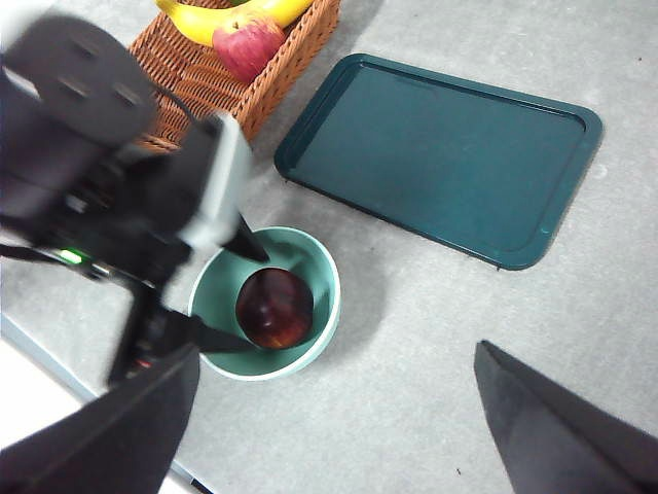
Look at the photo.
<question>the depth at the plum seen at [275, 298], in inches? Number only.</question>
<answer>13.5</answer>
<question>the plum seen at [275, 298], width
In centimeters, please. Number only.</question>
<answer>5.8</answer>
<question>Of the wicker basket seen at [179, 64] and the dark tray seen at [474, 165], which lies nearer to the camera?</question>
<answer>dark tray</answer>
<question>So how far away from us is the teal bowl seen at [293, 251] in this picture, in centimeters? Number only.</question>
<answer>38.4</answer>
